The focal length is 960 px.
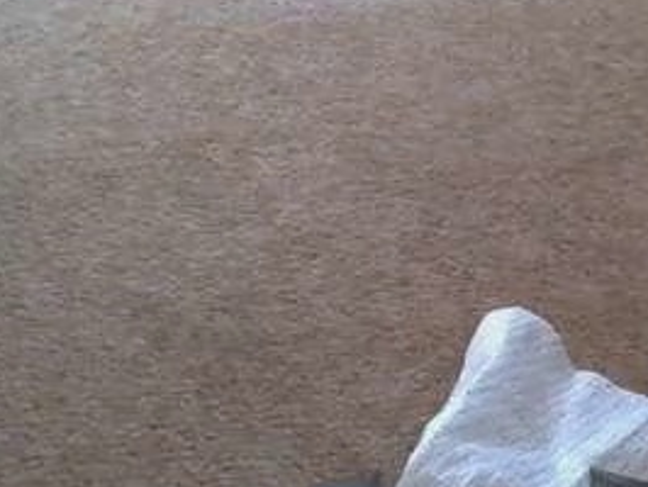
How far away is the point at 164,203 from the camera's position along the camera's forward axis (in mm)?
375

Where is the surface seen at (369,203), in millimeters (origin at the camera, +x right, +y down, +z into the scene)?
(18, -15, 363)

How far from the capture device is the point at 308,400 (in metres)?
0.289

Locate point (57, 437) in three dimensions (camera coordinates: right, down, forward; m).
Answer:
(-0.077, 0.057, 0.288)

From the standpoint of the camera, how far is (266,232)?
35.4cm

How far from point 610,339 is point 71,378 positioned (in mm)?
170

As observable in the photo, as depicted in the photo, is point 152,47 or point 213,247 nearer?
point 213,247

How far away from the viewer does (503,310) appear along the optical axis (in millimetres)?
279

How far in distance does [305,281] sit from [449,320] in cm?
5.3

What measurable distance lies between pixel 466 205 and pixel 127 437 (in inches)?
5.88

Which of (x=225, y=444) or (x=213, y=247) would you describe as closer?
(x=225, y=444)

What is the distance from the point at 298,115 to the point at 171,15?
4.87 inches

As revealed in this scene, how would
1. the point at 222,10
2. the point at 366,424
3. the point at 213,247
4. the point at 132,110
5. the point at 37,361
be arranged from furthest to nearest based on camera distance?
the point at 222,10
the point at 132,110
the point at 213,247
the point at 37,361
the point at 366,424

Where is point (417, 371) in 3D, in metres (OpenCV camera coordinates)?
(0.029, 0.040, 0.293)

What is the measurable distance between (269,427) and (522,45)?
248 millimetres

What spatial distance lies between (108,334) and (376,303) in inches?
3.46

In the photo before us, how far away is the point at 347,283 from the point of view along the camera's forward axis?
1.079 ft

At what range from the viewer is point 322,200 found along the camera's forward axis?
36.7cm

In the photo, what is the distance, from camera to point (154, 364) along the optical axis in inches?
12.09

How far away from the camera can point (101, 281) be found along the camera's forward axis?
0.341m

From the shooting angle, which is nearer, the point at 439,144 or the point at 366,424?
the point at 366,424

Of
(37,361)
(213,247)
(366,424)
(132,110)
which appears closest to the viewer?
(366,424)

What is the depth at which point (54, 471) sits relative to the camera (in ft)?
0.911
